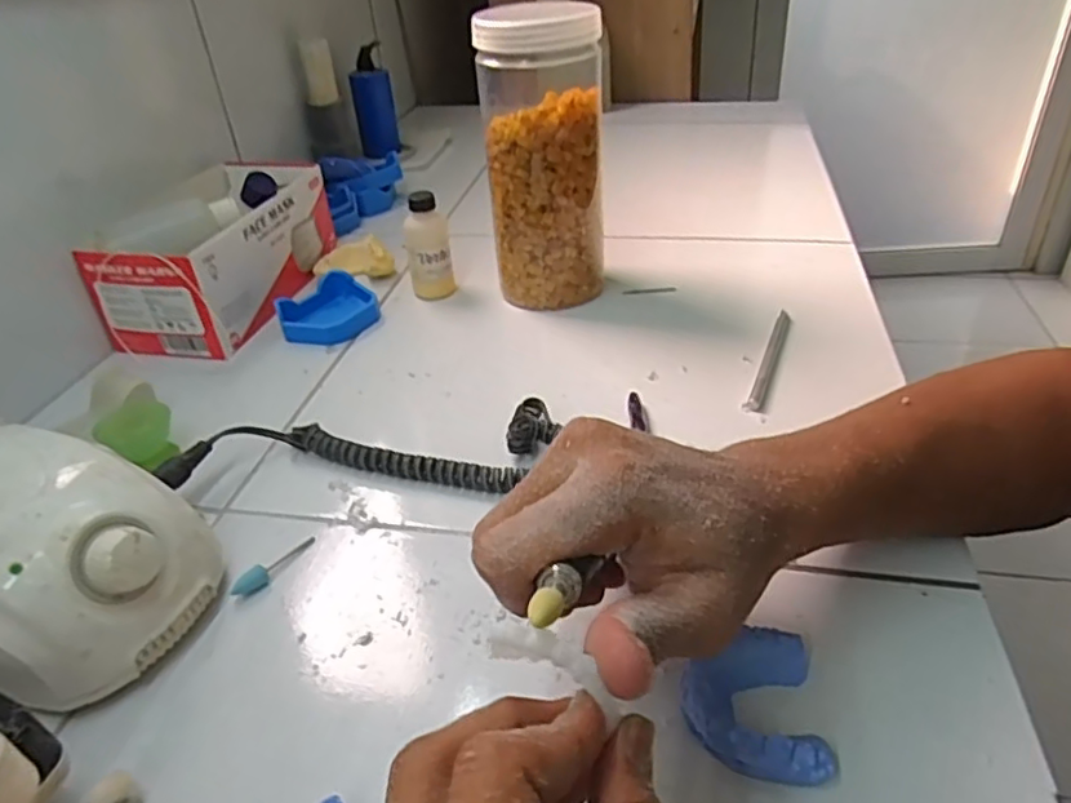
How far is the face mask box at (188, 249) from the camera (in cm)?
62.3
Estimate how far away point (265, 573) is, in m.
0.38
